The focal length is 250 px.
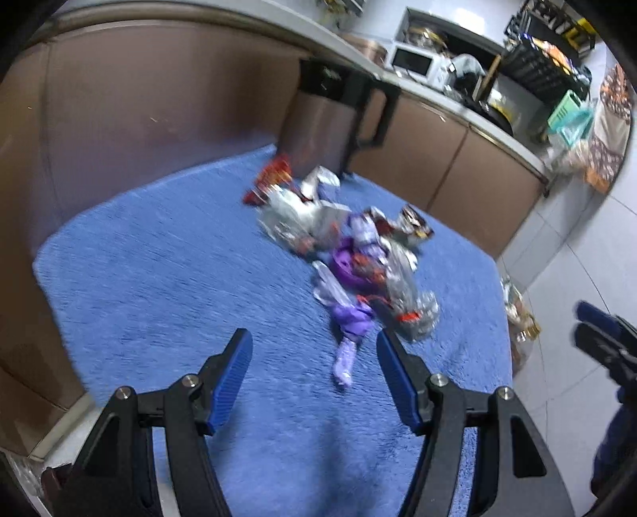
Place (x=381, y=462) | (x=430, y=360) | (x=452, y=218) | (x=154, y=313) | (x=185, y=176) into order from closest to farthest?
(x=381, y=462)
(x=154, y=313)
(x=430, y=360)
(x=185, y=176)
(x=452, y=218)

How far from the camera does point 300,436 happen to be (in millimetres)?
144

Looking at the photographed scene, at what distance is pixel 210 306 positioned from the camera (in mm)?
203

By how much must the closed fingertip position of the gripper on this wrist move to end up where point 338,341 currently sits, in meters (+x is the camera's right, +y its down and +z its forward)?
(0.021, 0.033, 0.083)

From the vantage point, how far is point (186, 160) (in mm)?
357

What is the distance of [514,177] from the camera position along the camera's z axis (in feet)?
2.49

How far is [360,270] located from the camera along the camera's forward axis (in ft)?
0.85

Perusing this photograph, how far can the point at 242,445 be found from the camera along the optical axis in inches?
5.06

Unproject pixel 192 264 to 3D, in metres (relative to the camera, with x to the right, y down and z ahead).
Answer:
(-0.126, -0.003, 0.229)

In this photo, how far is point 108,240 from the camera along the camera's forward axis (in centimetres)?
20.9

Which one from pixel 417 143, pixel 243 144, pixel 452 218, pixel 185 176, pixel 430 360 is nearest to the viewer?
pixel 430 360

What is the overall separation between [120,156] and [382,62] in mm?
1472

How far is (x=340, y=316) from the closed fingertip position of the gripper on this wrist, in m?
0.08

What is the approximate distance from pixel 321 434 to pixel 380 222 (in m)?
0.29

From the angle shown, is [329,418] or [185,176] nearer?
[329,418]

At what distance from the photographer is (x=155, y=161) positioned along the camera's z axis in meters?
0.30

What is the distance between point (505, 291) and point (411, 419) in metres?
1.00

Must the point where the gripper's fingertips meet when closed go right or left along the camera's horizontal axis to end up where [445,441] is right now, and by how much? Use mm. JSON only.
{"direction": "right", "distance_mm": 36}

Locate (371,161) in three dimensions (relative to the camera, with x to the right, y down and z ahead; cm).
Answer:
(27.5, -51.2, 108.6)

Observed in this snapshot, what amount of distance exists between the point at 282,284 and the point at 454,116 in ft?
3.48

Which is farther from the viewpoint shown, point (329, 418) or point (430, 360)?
point (430, 360)

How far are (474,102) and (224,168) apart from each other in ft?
3.57

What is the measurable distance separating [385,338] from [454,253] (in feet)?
1.26

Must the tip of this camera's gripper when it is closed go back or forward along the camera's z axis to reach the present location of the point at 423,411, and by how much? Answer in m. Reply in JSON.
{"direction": "back", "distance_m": 0.067}

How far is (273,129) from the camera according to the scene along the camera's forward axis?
51.1 cm

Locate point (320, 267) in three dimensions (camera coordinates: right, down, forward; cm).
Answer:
(0.5, 0.1, 24.9)
